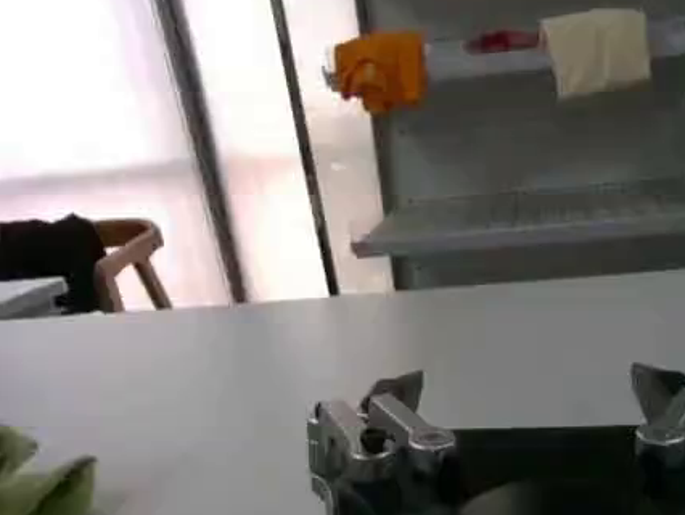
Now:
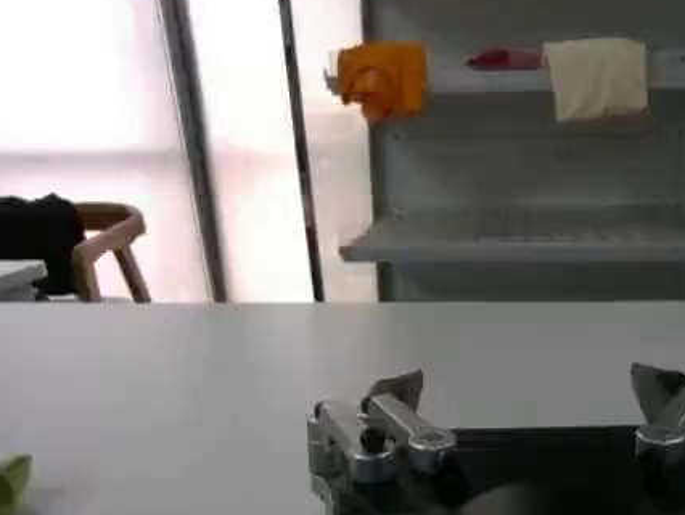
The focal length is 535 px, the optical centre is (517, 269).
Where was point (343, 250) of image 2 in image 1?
[355, 246]
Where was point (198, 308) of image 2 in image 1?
[215, 310]
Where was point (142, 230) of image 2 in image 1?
[159, 243]
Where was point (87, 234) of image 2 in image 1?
[107, 250]
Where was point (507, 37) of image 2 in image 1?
[503, 18]
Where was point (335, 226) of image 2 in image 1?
[345, 223]
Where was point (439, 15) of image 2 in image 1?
[433, 1]
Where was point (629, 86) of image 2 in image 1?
[631, 56]
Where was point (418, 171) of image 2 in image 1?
[425, 161]
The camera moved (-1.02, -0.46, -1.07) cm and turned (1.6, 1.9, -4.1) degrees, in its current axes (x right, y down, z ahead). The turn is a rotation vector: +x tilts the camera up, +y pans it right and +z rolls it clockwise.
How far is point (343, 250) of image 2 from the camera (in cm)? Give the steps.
In image 1: (355, 246)
Lens distortion: small
Without the rotation = (355, 246) rotated by (-1.6, -1.9, 4.1) degrees = (337, 249)
Parallax in x = 337 - 343 = -6 px, too small to triangulate
Estimated depth ≈ 120.5 cm
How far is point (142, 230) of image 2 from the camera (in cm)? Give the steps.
In image 1: (159, 243)
Lens distortion: small
Without the rotation = (159, 243) rotated by (-1.6, -1.9, 4.1) degrees = (136, 231)
Parallax in x = 136 - 142 = -6 px, too small to triangulate
Estimated depth ≈ 158.7 cm
